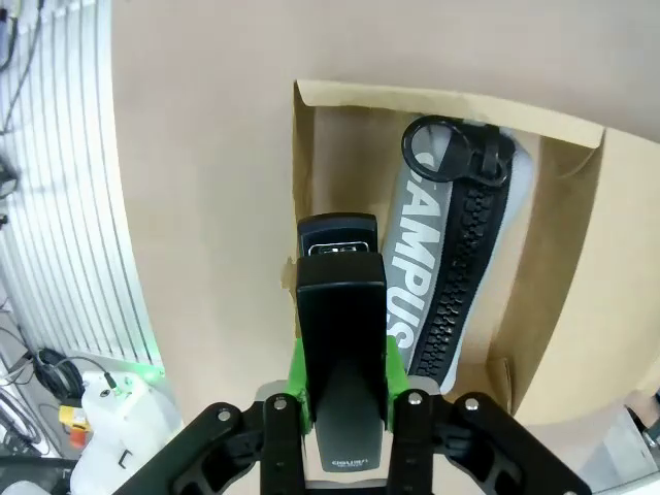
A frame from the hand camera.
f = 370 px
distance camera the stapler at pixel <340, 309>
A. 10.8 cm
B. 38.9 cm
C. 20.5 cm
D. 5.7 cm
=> A.
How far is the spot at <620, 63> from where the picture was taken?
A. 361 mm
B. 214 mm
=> B.
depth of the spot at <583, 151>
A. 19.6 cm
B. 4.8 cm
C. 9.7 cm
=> A.
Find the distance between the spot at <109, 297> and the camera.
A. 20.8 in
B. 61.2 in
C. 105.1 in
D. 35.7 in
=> A.
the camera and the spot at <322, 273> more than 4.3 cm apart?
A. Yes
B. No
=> A.
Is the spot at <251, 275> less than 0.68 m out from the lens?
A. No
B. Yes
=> B.
